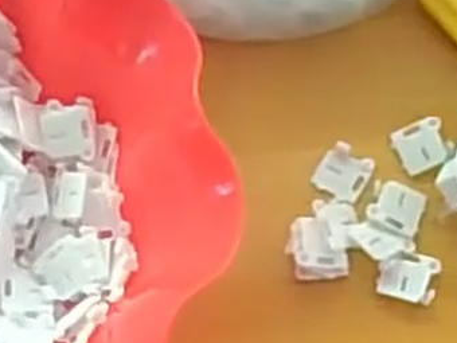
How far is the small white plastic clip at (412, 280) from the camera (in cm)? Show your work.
Endpoints: (376, 276), (439, 276)
Real size ≈ 2.3 cm
Size in the image = 439 - 376 = 63 px
Focal length ≈ 1080 px
Distance = focal length × real size / size in the image = 1080 × 2.3 / 63 = 39.4 cm
